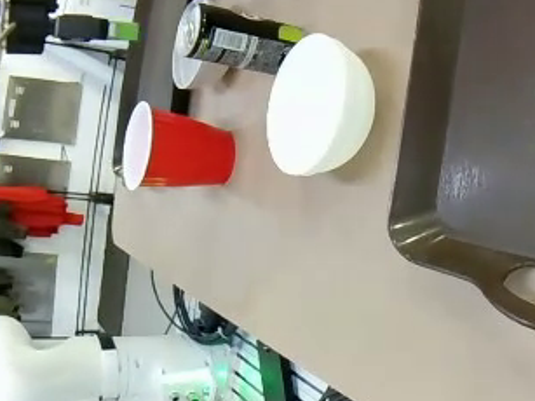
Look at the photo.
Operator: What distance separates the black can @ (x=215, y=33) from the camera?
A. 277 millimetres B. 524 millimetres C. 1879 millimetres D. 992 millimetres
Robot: B
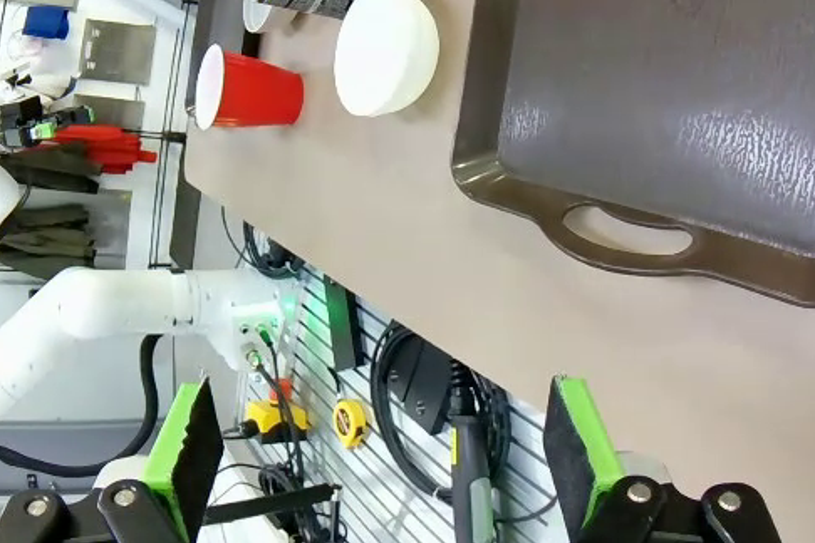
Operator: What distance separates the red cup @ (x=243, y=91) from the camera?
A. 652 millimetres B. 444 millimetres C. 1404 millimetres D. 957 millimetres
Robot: A
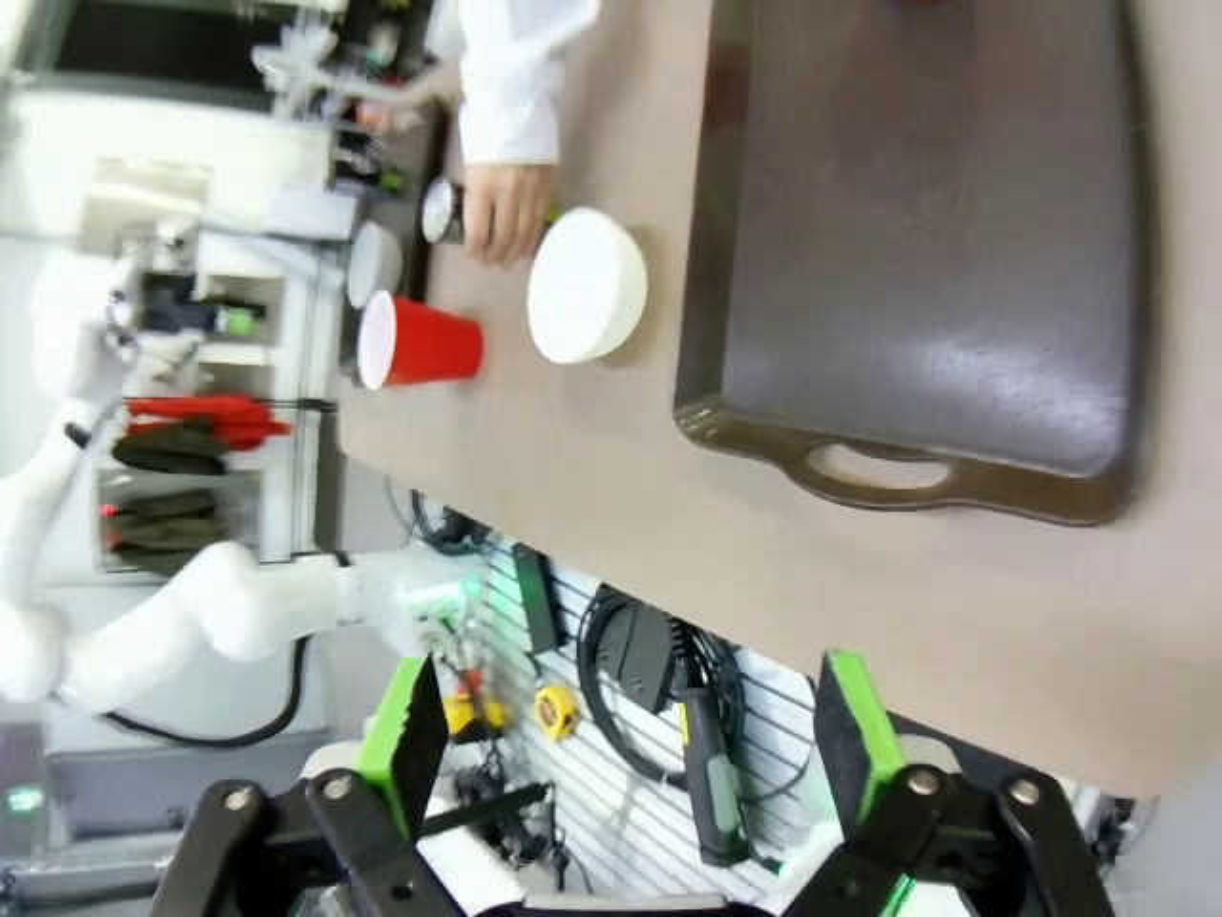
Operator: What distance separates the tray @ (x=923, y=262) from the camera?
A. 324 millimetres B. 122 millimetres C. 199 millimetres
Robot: A
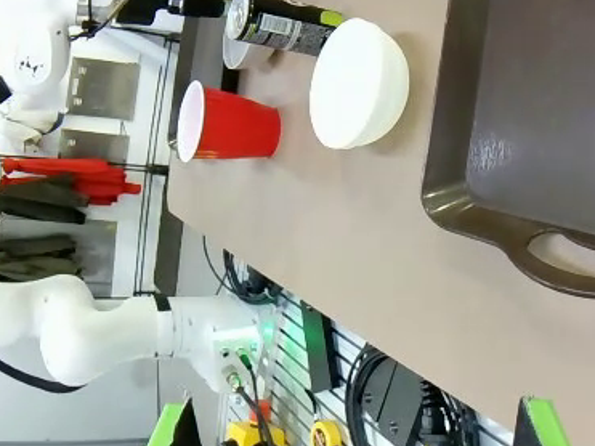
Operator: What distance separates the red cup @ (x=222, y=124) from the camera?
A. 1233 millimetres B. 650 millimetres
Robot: B
